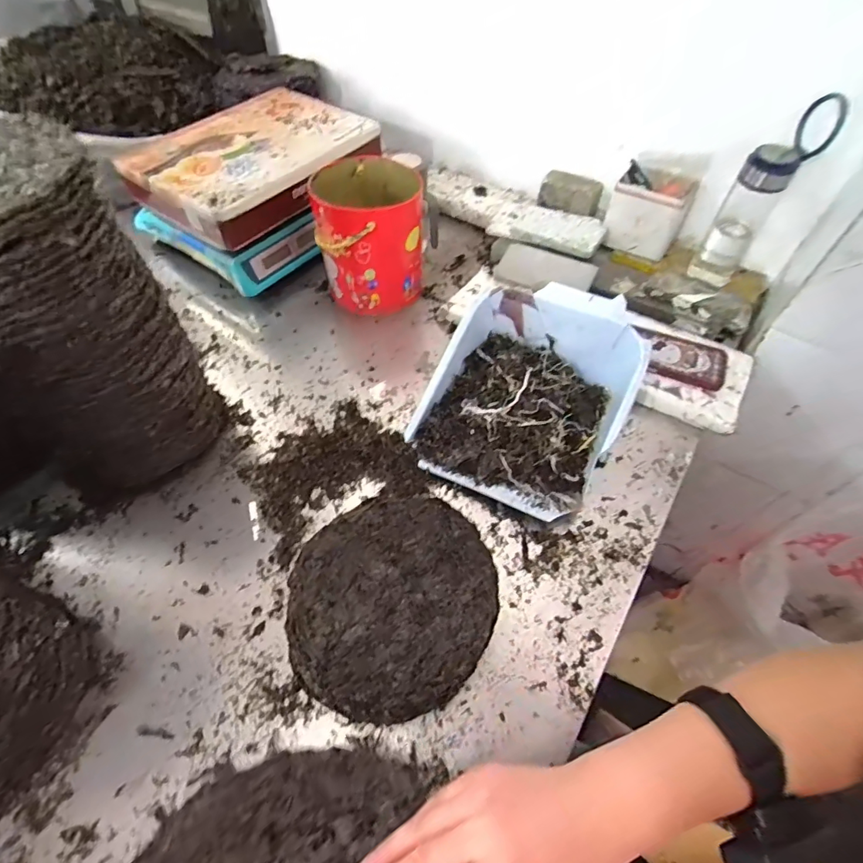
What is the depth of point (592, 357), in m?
0.516
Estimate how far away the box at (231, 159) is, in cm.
80.0
